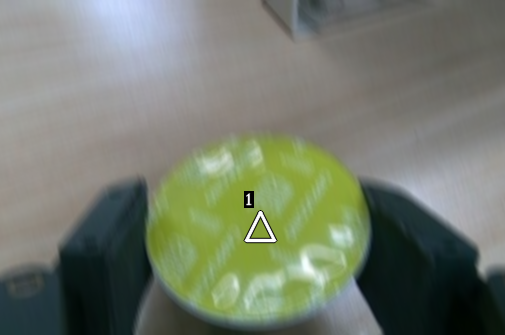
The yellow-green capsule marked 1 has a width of 5.0 cm.
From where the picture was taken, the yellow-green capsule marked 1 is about 8.8 cm away.
